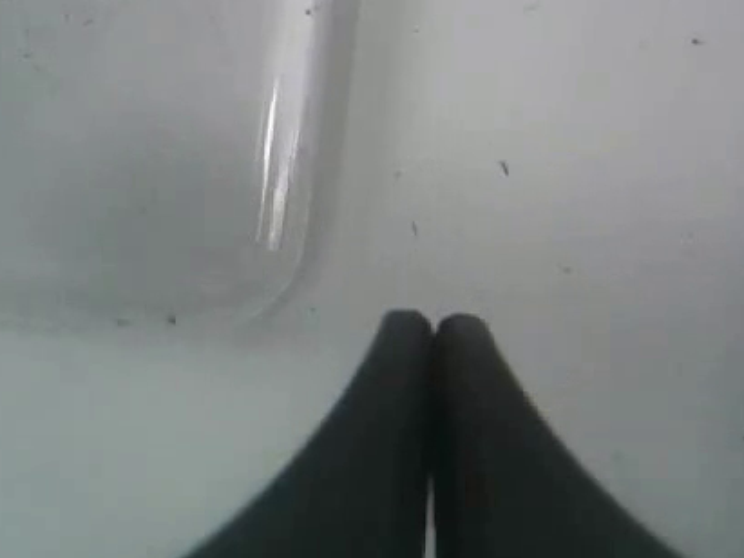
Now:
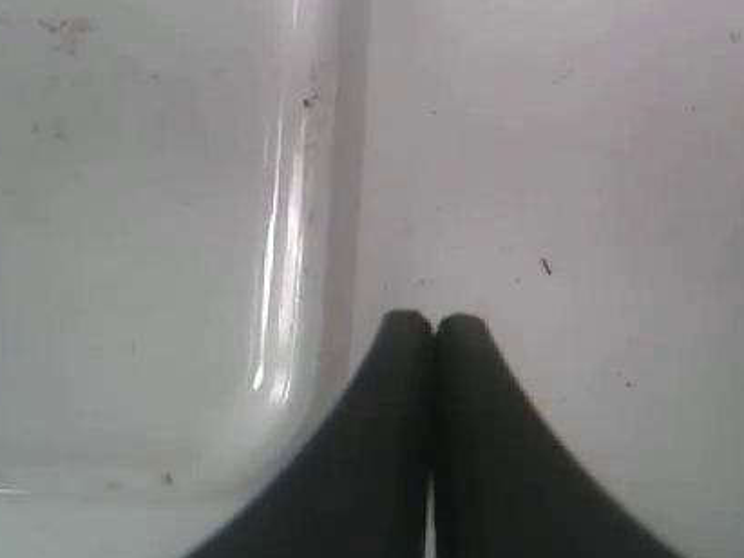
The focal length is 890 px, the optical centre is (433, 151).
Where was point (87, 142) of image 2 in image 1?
[113, 31]
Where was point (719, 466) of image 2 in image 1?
[638, 336]
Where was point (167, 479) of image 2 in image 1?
[170, 320]
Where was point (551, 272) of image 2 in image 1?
[509, 173]
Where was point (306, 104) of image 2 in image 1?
[308, 13]
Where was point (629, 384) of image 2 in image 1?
[568, 266]
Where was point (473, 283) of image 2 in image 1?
[442, 174]
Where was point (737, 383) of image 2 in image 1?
[658, 269]
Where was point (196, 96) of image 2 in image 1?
out of view
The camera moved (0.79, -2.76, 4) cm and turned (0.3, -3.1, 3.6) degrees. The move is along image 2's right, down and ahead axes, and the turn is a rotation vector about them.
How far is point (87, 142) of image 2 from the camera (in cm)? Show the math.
Same point in image 1: (113, 31)
Lens distortion: small
With the camera's turn undone = (113, 31) rotated by (-0.3, 3.1, -3.6) degrees = (160, 56)
Disparity in y = 56 - 142 = -86 px
Pixels from centre = 56 - 151 = -95 px
Depth = (focal length * move down - pixels from centre * move ahead) / disparity = (890 * (-2.76) - (-95) * 4) / (-86) = (-2456.4 - (-380)) / (-86) = -2076.4 / (-86) = 24.1 cm
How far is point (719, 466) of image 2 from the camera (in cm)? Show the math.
Same point in image 1: (638, 336)
Lens distortion: small
With the camera's turn undone = (638, 336) rotated by (-0.3, 3.1, -3.6) degrees = (701, 329)
Disparity in y = 329 - 466 = -137 px
Pixels from centre = 329 - 151 = 178 px
Depth = (focal length * move down - pixels from centre * move ahead) / disparity = (890 * (-2.76) - 178 * 4) / (-137) = (-2456.4 - 712) / (-137) = -3168.4 / (-137) = 23.1 cm
